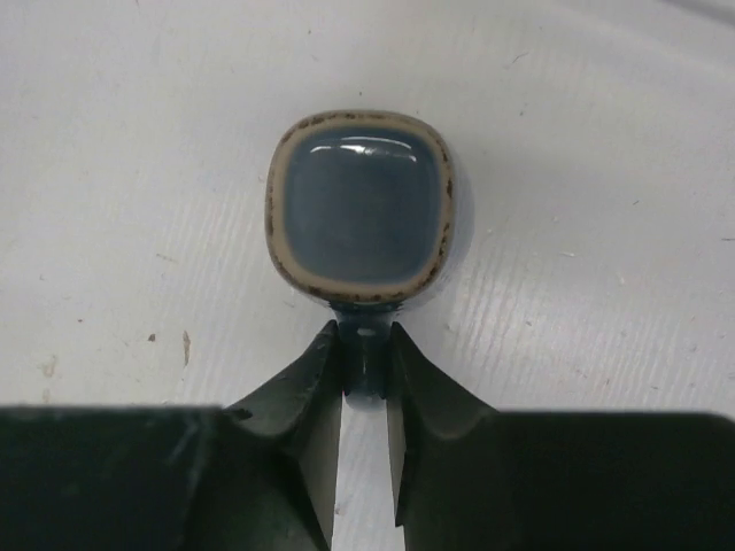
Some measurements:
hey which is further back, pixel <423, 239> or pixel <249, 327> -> Pixel <249, 327>
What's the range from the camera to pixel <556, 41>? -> Approximately 6.9in
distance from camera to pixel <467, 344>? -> Approximately 7.3in
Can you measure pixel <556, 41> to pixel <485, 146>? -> Approximately 1.9in
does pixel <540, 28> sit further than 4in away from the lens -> Yep
